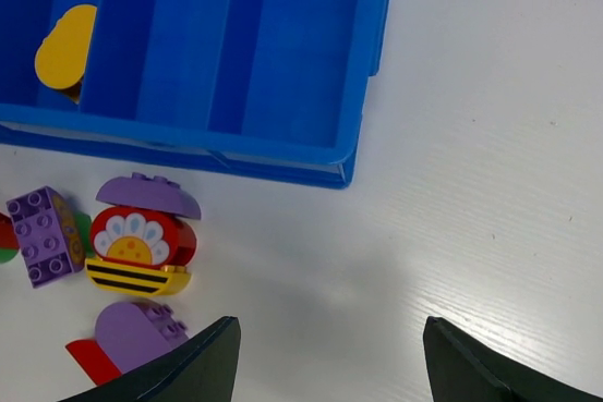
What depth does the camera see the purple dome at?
Close to 0.286 metres.

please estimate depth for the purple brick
Maybe 0.286 metres.

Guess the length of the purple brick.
Roughly 0.062 metres.

